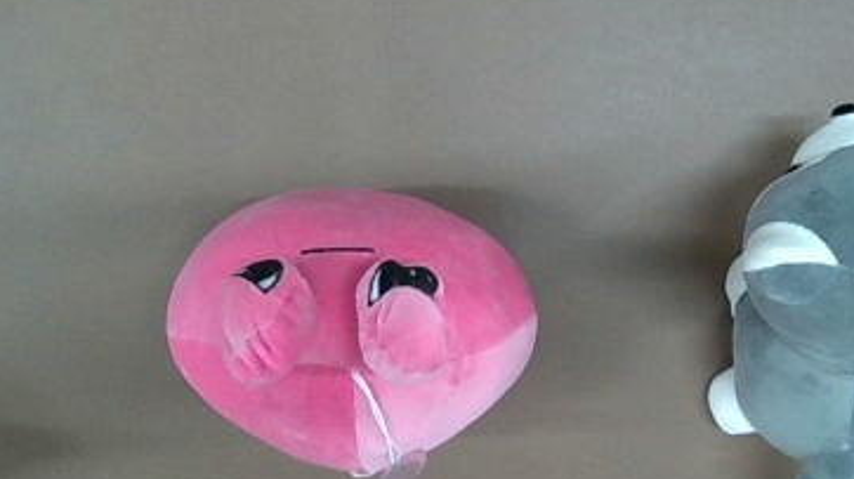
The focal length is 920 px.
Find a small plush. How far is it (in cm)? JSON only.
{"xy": [352, 324], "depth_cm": 39.9}
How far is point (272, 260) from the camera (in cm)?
39.2
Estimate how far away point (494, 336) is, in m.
0.45
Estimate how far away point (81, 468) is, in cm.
57.6
